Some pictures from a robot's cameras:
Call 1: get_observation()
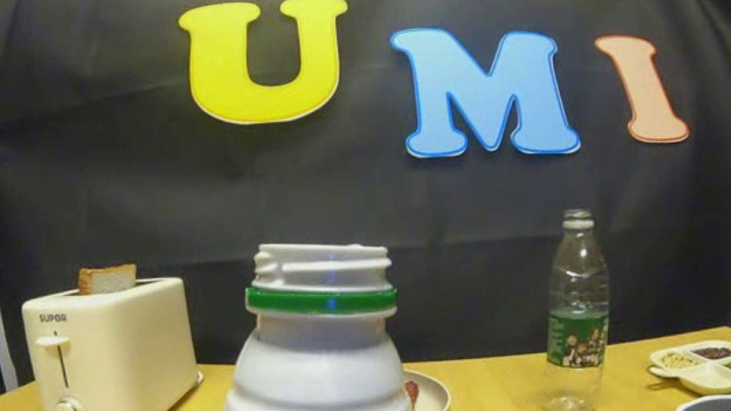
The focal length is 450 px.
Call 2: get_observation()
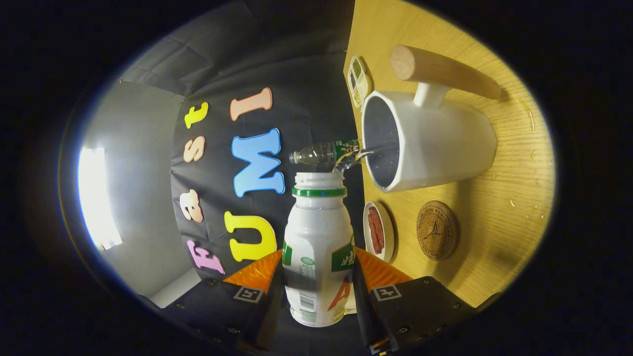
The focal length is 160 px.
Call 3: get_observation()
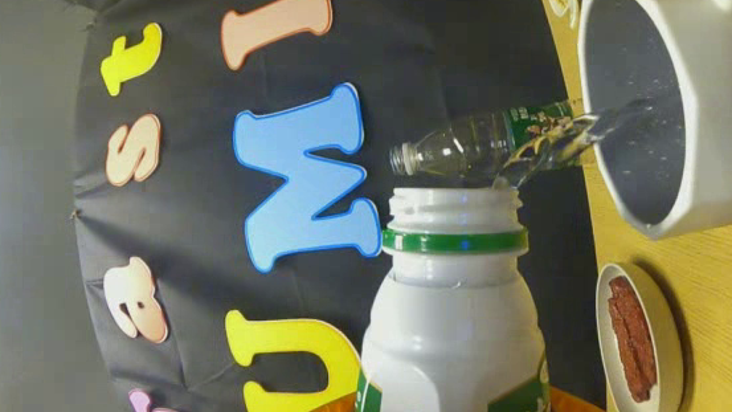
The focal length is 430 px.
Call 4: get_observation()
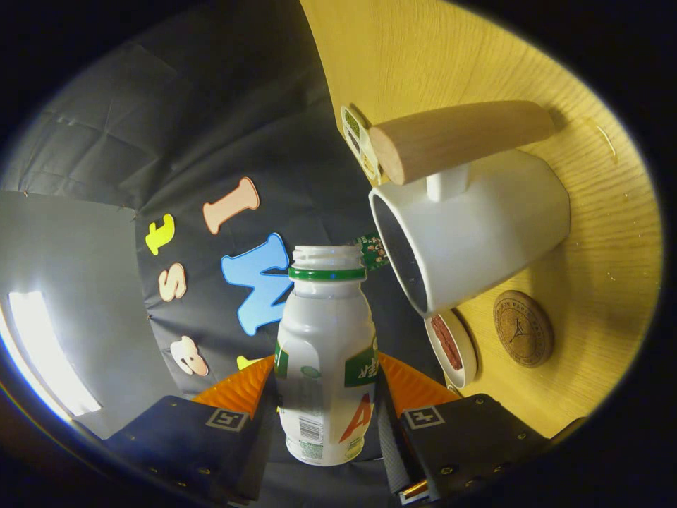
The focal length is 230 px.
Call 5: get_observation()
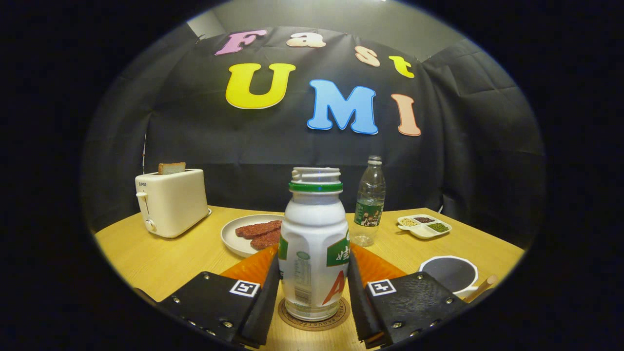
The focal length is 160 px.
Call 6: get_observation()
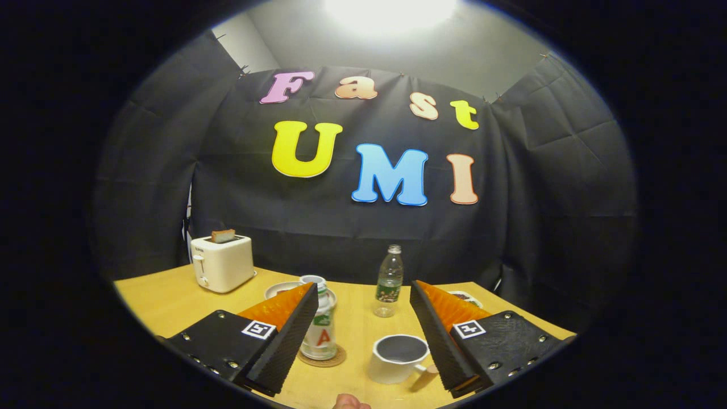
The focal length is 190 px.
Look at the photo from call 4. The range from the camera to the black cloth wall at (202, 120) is 71 centimetres.
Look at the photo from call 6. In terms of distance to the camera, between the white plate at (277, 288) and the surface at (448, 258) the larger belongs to the surface at (448, 258).
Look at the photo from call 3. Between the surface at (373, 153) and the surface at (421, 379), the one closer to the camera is the surface at (421, 379).
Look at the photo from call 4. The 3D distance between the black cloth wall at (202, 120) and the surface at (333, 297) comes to 110 centimetres.
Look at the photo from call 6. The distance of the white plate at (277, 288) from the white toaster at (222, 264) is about 17 centimetres.
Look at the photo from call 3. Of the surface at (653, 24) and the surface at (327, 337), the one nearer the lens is the surface at (653, 24).
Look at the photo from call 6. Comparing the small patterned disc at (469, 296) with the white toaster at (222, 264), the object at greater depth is the small patterned disc.
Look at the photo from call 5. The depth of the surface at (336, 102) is 64 centimetres.
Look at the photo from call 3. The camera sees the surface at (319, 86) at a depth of 83 centimetres.
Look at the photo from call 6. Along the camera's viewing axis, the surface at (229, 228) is 69 centimetres out.
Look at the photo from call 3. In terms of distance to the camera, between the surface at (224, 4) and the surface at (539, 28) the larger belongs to the surface at (224, 4).
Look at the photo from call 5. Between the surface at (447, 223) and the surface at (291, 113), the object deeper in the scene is the surface at (291, 113).
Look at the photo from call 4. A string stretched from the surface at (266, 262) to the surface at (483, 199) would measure 80 centimetres.
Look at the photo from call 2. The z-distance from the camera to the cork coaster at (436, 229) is 18 centimetres.
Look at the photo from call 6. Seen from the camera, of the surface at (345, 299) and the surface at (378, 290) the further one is the surface at (345, 299).
